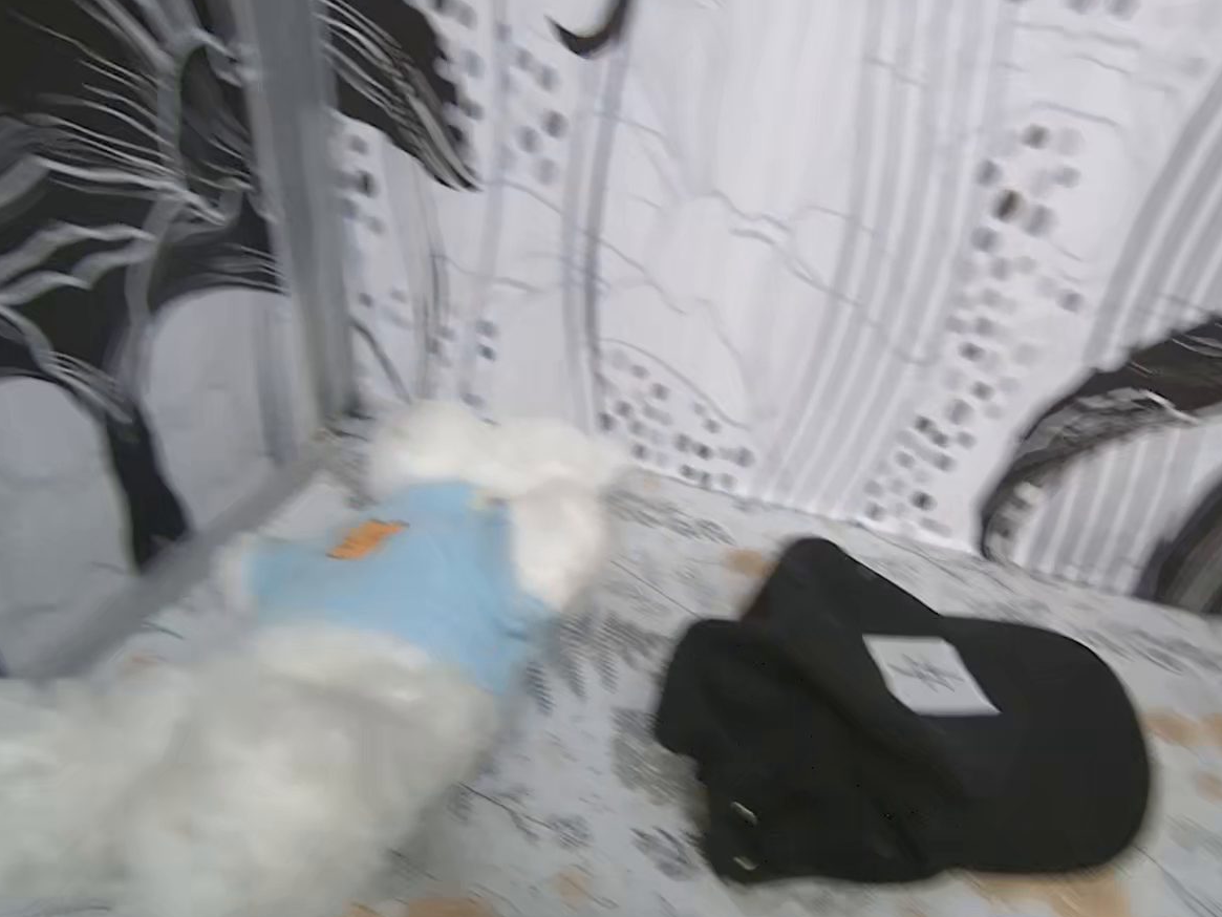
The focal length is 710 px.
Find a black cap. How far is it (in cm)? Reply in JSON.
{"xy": [861, 791], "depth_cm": 30.4}
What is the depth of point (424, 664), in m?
0.262
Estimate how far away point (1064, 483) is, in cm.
50.0
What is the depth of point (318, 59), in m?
0.500
